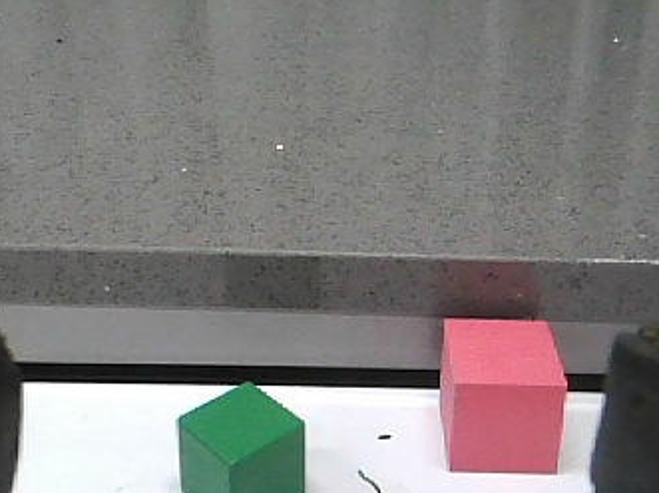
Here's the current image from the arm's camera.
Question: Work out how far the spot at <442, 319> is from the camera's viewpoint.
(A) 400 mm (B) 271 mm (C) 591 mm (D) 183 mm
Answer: (C)

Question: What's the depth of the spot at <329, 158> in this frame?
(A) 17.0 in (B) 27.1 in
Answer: (B)

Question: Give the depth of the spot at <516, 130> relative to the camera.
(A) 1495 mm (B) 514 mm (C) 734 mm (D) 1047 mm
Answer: (C)

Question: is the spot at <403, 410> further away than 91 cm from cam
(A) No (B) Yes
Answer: (A)

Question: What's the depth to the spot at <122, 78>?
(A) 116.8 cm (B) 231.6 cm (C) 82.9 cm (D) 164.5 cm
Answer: (C)

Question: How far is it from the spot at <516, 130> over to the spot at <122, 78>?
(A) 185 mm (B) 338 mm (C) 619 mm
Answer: (B)

